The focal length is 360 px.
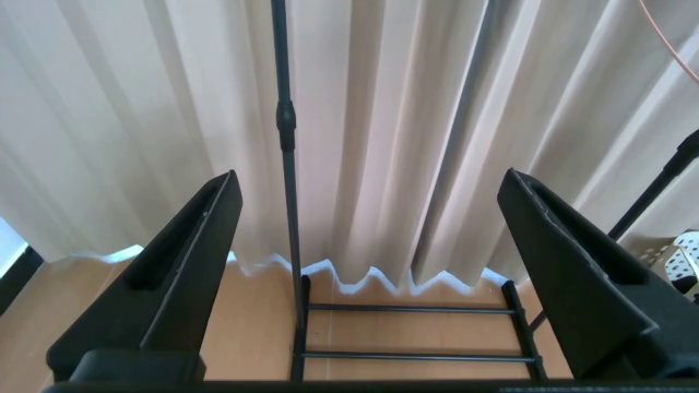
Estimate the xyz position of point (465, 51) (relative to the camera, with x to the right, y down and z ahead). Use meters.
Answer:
(0.237, -0.288, 0.709)

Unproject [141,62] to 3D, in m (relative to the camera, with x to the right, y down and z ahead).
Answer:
(-0.456, -0.298, 0.790)

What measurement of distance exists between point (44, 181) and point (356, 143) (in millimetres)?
954

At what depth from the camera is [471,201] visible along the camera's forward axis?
1.08 m

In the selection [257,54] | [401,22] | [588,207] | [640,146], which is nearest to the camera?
[401,22]

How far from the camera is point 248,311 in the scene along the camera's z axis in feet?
4.13

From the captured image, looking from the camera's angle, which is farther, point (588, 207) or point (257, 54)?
point (588, 207)

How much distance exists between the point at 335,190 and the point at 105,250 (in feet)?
3.11

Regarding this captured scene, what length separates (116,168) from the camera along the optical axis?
3.389 ft

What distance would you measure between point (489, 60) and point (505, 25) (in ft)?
0.23

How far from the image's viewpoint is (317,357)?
1147 millimetres

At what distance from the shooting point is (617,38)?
735mm

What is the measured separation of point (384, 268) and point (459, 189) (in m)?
0.46

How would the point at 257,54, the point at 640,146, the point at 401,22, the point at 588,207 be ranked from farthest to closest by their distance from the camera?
the point at 588,207, the point at 640,146, the point at 257,54, the point at 401,22

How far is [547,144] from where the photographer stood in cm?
87.1

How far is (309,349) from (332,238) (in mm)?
371

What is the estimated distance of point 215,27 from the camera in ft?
2.42

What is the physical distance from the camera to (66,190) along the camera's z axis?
3.597 ft

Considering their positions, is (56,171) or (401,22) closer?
(401,22)

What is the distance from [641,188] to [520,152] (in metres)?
0.42

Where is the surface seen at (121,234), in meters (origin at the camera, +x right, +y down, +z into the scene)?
(-0.800, 0.135, 1.264)

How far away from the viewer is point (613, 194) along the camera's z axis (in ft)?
3.48

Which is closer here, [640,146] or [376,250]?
[640,146]
